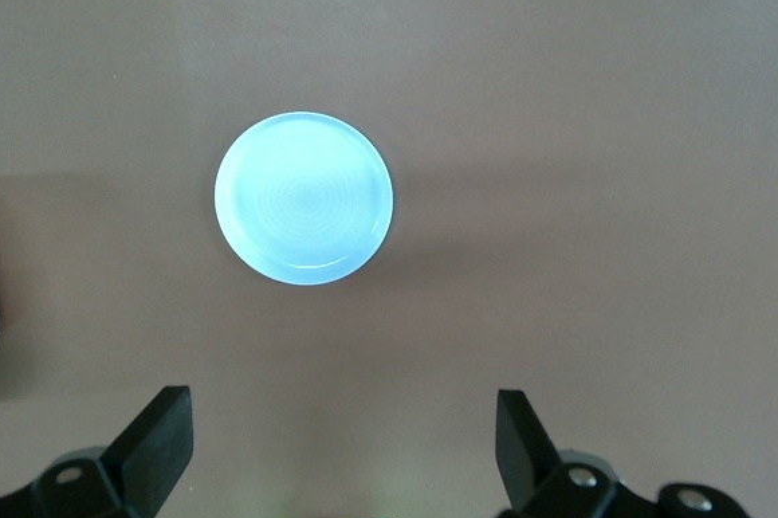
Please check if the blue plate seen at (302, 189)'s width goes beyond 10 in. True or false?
False
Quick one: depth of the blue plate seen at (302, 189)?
Maybe 0.550 m.
